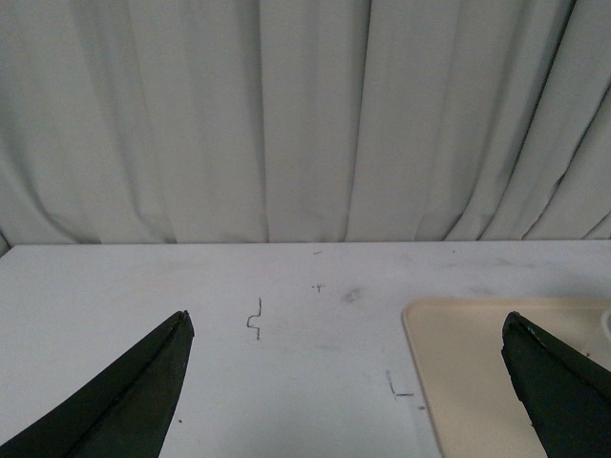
Operator: I need to know which is nearer the camera, point (547, 376) or point (84, 156).
Robot: point (547, 376)
Operator: Point (350, 213) and point (321, 92): which one is nearer to the camera?
Robot: point (321, 92)
Operator: Camera distance of point (171, 43) in cm? Just the number.
Robot: 42.8
